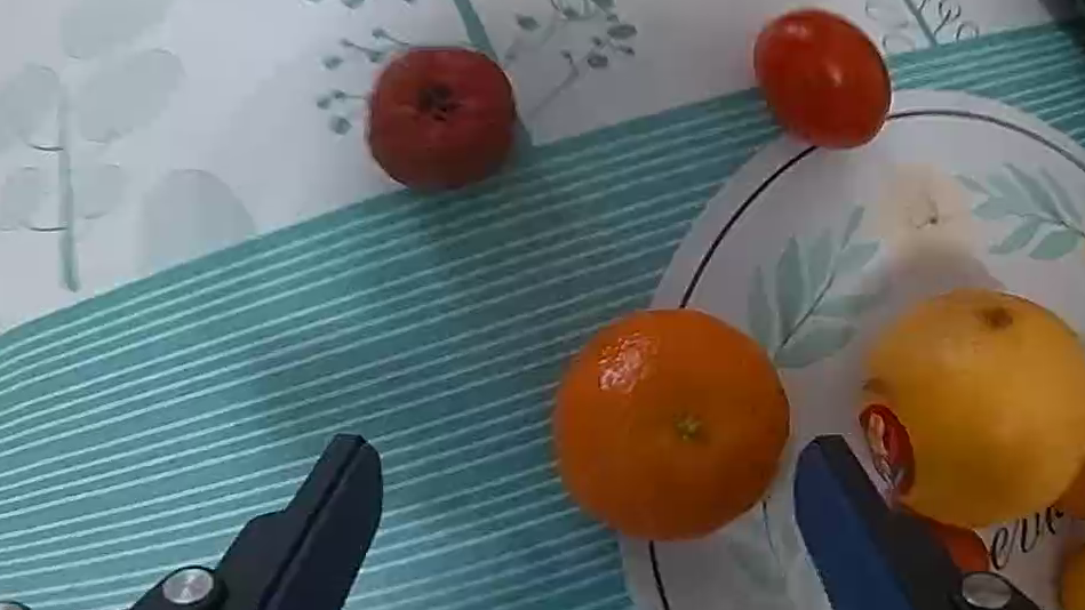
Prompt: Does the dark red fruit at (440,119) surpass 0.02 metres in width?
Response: Yes.

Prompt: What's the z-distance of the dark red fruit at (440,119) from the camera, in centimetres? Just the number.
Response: 14.1

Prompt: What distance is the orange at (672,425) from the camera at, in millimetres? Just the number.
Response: 120

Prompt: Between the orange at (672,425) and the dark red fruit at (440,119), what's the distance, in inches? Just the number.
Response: 3.0

